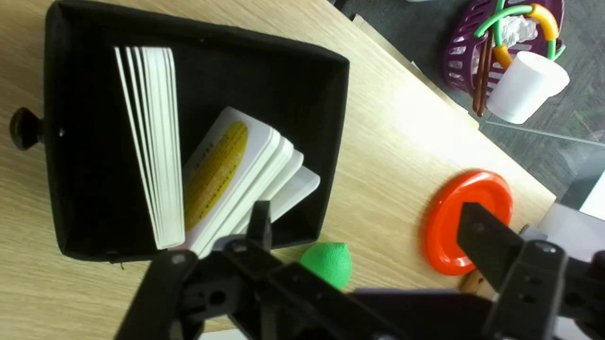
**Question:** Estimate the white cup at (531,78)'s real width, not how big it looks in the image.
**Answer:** The true width of the white cup at (531,78) is 7 cm.

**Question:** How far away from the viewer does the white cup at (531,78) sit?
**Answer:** The white cup at (531,78) is at a depth of 50 cm.

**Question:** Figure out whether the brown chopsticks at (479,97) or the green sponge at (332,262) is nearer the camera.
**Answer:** For the green sponge at (332,262) versus the brown chopsticks at (479,97), closer to the camera is the green sponge.

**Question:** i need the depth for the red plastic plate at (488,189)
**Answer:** From the lens, the red plastic plate at (488,189) is about 42 cm away.

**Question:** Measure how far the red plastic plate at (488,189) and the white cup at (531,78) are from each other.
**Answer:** Measured point to point, the red plastic plate at (488,189) and the white cup at (531,78) are 20 cm apart.

